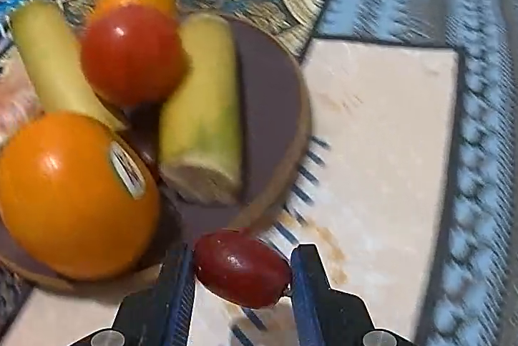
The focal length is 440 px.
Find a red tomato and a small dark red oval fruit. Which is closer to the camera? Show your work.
Red tomato: at (133, 59), depth: about 18.7 cm
Small dark red oval fruit: at (236, 263), depth: about 11.2 cm
Comparison: 11.2 < 18.7
Closer to the camera: small dark red oval fruit
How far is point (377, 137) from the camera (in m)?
0.208
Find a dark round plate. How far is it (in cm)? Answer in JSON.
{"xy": [276, 105], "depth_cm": 21.6}
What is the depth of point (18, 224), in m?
0.142
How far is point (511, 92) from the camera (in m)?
0.204
